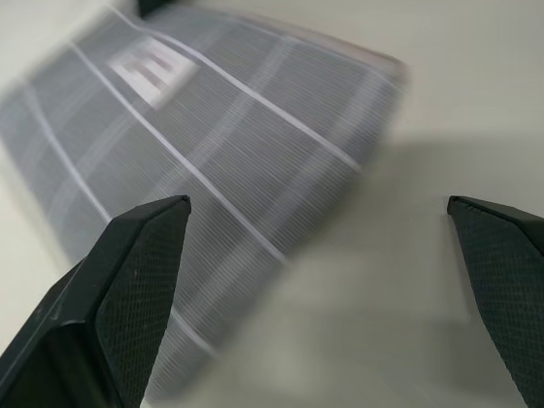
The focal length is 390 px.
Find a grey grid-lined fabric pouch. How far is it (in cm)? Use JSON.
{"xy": [251, 117], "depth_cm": 13.2}
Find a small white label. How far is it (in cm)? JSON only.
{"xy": [150, 65], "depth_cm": 16.9}
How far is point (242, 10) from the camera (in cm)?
18.4
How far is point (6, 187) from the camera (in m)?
0.21
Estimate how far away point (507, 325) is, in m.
0.07
